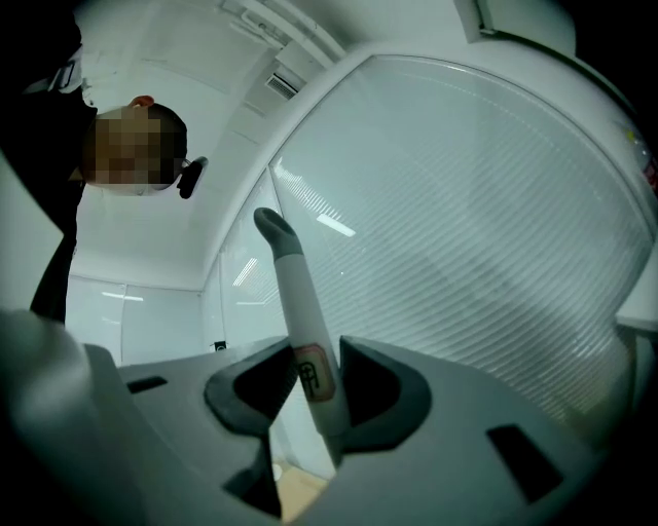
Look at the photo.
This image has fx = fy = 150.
Locate the blinds and estimate the distance from the camera (inches). (464, 205), 11.7 in
